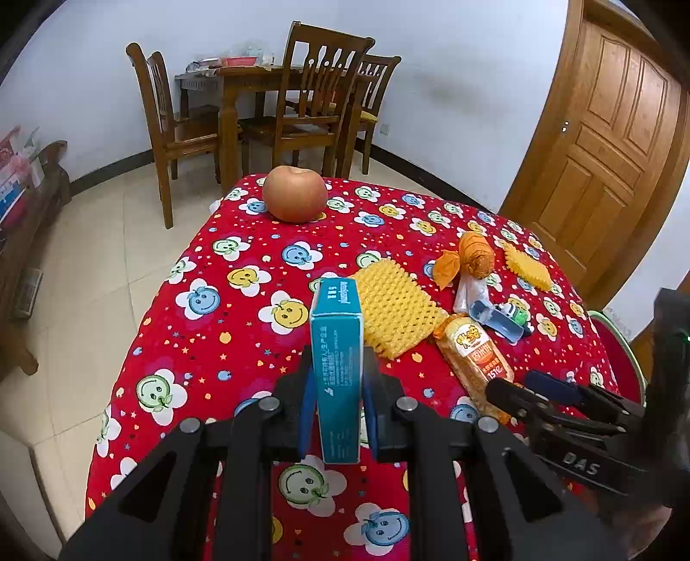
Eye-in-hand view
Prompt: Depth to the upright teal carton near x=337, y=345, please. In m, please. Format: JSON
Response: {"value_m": 0.090}

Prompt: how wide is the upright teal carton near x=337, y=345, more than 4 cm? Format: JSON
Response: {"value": false}

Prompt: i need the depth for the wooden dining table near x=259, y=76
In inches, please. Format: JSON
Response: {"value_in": 29.7}

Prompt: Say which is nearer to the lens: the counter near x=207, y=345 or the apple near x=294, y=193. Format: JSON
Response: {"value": "counter"}

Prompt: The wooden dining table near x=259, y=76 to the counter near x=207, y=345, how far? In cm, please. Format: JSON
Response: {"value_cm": 106.1}

